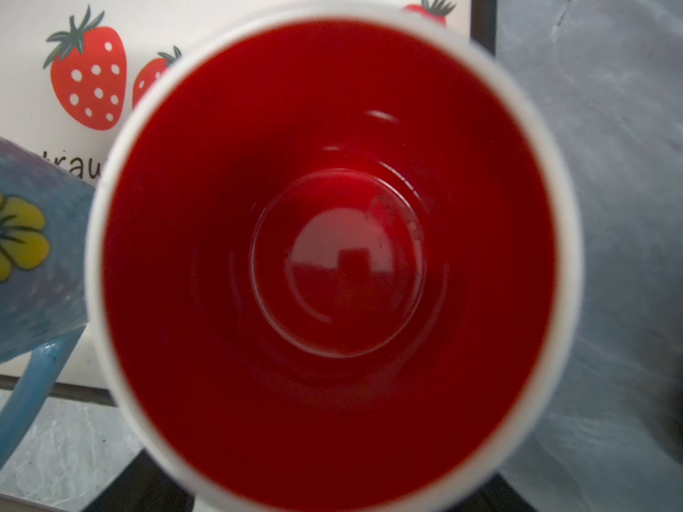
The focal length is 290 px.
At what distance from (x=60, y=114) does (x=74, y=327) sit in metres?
0.115

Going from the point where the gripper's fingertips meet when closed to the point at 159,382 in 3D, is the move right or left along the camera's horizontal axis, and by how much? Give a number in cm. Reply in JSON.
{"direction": "left", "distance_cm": 2.7}

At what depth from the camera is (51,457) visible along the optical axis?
0.138 metres

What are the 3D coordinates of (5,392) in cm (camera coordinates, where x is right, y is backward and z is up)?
(-18.3, -14.0, -7.0)

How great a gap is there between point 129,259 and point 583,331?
6.33 inches

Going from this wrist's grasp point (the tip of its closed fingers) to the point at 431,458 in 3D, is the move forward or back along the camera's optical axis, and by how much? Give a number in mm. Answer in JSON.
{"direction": "back", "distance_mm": 42}

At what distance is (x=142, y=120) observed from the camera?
0.050m

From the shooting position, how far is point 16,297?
71mm

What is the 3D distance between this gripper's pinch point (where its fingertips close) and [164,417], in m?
0.052

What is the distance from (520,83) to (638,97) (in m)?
0.045

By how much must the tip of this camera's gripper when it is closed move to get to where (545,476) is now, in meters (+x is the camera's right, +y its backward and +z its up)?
(0.092, -0.032, -0.035)

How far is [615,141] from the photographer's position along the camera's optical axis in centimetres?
12.9

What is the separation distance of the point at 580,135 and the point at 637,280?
5.9 centimetres

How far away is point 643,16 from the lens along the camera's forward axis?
13.0 centimetres

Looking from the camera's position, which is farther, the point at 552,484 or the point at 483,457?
the point at 552,484

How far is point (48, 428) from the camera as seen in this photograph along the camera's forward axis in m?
0.139

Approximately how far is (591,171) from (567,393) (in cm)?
8.6

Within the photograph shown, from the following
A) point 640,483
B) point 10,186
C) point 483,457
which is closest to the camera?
point 483,457

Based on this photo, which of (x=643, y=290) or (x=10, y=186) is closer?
(x=10, y=186)

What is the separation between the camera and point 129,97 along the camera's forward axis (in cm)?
13.7

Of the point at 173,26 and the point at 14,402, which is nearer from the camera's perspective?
the point at 14,402

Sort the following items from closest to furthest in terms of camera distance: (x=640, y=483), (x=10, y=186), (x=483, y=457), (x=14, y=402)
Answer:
(x=483, y=457)
(x=10, y=186)
(x=14, y=402)
(x=640, y=483)

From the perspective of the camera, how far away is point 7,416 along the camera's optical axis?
9.2 cm

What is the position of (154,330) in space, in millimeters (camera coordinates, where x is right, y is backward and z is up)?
(-42, -61, -16)

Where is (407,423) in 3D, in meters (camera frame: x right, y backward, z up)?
(0.014, -0.067, -0.035)

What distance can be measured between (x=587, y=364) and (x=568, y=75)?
112 millimetres

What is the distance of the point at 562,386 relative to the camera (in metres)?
0.128
